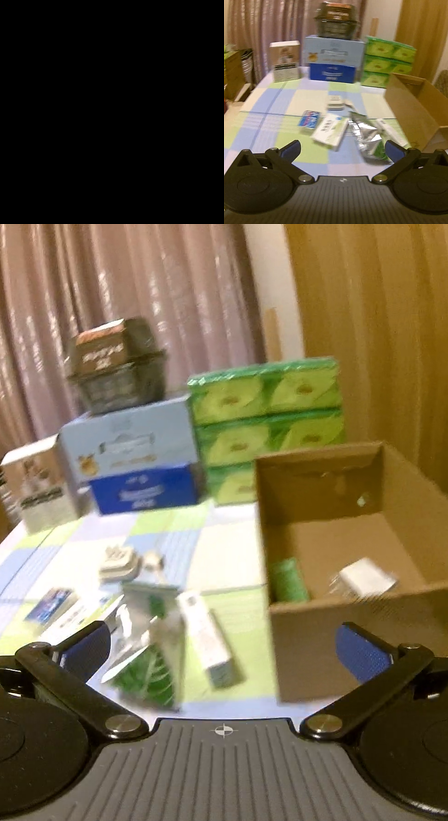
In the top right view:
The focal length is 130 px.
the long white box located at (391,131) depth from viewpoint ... 34.8 cm
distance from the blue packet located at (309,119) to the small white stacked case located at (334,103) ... 11.8 cm
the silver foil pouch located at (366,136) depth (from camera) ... 33.5 cm
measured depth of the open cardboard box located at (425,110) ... 29.1 cm
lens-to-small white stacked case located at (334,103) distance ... 44.7 cm
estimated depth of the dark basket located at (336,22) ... 44.8 cm
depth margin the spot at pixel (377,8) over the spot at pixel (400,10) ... 29.3 cm
